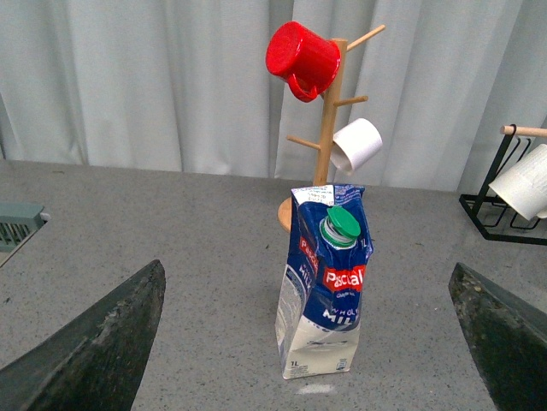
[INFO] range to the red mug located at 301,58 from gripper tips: 0.355 m.
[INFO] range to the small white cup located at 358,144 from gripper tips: 0.447 m.
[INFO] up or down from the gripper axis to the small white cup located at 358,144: Down.
